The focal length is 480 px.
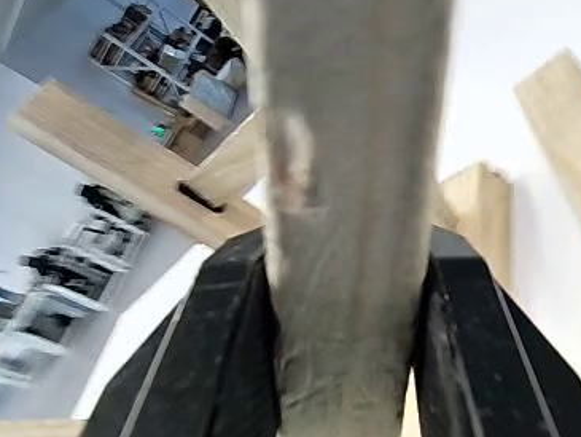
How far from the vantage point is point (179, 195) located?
213 millimetres

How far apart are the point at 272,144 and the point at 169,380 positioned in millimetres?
33

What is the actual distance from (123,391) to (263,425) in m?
0.023

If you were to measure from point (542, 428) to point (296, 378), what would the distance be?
0.124 feet

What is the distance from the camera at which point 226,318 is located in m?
0.069

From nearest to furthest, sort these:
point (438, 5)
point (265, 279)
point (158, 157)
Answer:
point (438, 5)
point (265, 279)
point (158, 157)

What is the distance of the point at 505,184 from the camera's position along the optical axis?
254mm

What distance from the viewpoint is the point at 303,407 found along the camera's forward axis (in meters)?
0.084

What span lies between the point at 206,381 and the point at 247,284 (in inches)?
0.61

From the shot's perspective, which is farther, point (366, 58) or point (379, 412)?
point (379, 412)

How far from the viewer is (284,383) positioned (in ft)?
0.268

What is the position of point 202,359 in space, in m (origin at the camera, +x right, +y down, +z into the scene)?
(-0.011, 0.019, 0.065)

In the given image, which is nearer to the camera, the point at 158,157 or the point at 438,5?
the point at 438,5

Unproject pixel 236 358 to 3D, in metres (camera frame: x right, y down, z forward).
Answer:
(-0.007, 0.019, 0.067)

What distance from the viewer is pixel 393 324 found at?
2.93 inches

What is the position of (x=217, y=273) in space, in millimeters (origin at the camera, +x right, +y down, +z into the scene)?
(-11, 8, 76)

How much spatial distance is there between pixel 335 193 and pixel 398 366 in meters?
0.035

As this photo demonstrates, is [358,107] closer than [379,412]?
Yes

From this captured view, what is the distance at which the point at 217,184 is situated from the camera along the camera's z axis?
214mm

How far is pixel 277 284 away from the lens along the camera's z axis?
7.0 centimetres

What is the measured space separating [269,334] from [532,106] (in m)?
0.222

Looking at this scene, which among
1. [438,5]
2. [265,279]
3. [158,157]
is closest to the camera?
[438,5]

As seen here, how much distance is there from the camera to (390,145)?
59 mm
